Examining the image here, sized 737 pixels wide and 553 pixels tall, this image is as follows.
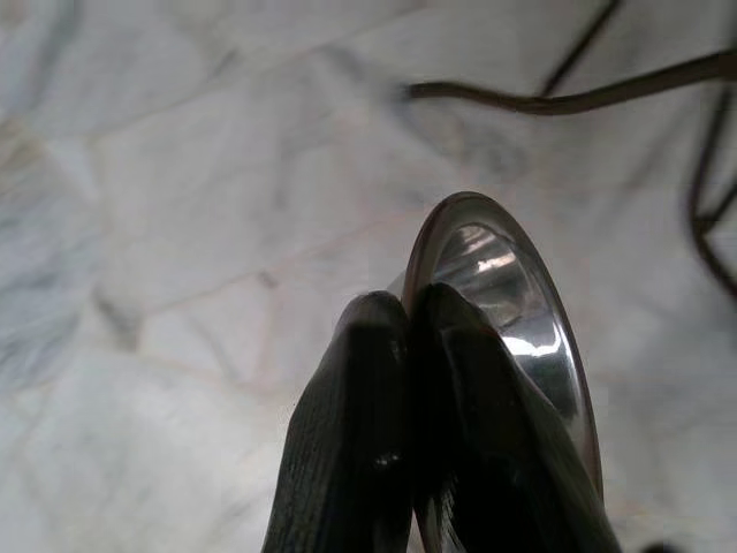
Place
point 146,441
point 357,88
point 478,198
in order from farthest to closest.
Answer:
point 357,88 → point 146,441 → point 478,198

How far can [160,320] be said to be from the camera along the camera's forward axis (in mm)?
742

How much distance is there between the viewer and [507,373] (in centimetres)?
6.6

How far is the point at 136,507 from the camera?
67.2 centimetres

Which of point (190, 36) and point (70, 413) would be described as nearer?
point (70, 413)

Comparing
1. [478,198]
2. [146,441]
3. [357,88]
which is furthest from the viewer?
[357,88]

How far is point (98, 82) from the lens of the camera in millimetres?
823

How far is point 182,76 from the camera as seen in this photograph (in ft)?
2.682

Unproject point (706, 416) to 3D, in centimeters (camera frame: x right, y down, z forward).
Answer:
(55.3, 23.5, 76.5)

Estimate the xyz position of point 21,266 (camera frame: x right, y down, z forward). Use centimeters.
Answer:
(-58.4, -1.3, 77.3)

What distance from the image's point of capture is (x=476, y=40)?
2.689ft

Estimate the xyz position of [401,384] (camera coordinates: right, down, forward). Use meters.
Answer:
(0.004, 0.015, 0.063)

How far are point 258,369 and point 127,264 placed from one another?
0.952ft

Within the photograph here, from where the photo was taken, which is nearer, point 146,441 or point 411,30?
point 146,441

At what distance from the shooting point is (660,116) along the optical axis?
0.793 meters

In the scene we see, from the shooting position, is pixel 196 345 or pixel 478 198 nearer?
pixel 478 198

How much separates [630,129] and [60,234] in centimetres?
98.2

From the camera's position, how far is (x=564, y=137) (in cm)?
79.3

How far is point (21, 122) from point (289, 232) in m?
0.515

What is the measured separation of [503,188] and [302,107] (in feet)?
1.215

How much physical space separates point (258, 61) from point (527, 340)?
793 millimetres

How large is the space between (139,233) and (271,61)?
373 millimetres

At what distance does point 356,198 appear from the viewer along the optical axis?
777mm
